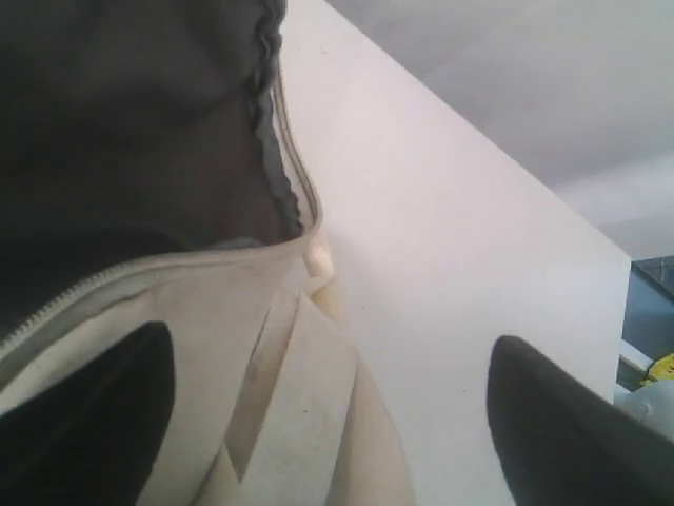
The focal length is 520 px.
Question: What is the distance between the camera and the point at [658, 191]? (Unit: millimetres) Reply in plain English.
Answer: In this image, the depth of the point at [658, 191] is roughly 520 millimetres.

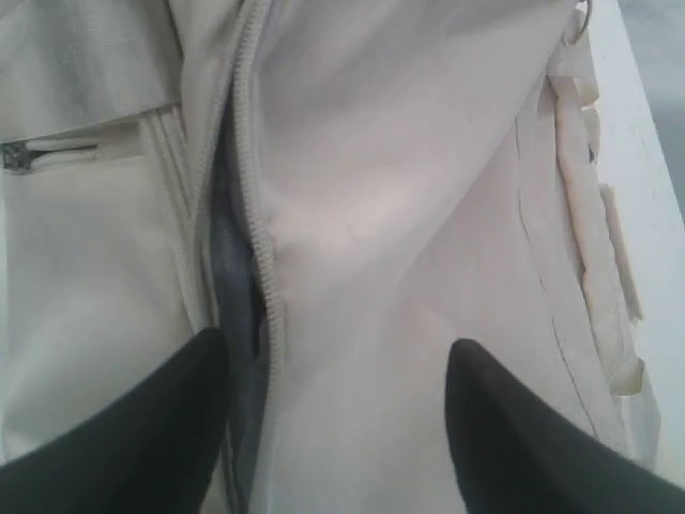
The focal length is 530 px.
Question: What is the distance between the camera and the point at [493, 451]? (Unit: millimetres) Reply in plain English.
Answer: In this image, the depth of the point at [493, 451] is roughly 90 millimetres.

